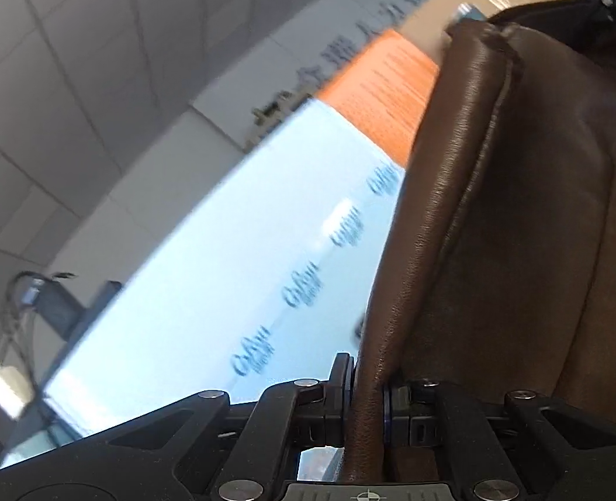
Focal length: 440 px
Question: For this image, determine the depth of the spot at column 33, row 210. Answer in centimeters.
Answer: 284

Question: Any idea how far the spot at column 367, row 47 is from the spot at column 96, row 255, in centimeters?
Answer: 378

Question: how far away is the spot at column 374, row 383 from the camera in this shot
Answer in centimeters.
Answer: 11

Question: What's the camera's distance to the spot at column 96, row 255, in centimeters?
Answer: 375

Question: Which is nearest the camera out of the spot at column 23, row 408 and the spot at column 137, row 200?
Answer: spot at column 23, row 408

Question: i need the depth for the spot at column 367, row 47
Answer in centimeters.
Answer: 60

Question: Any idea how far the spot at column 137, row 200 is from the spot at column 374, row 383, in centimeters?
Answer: 416

